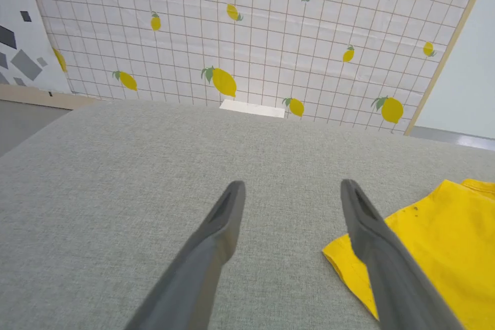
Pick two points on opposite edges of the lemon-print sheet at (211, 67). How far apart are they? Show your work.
Actual span ≈ 122.3 cm
Edges: (65, 67), (437, 67)
Span in the image = 437 − 65 = 372 px
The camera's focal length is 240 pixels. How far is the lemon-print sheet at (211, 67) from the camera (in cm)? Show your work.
Distance from the camera = focal length × actual span ÷ span in the image = 240 × 122.3 ÷ 372 = 78.9 cm
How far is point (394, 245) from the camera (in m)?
0.072
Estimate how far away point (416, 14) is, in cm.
65.9
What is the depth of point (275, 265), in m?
0.171
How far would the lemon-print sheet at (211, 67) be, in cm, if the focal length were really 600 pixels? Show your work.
Distance from the camera = focal length × actual span ÷ span in the image = 600 × 122.3 ÷ 372 = 197.3 cm
